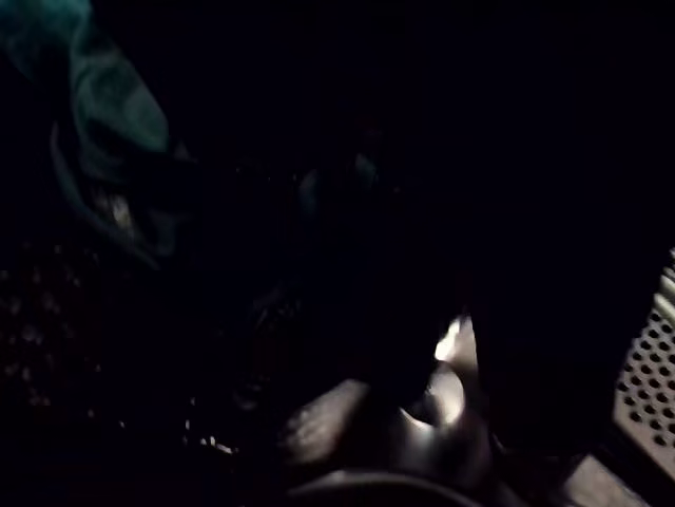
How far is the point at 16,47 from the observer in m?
0.124

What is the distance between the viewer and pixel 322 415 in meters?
0.170

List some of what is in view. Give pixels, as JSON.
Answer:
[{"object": "teal cloth", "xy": [101, 116]}, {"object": "perforated drum wall", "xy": [648, 364]}]
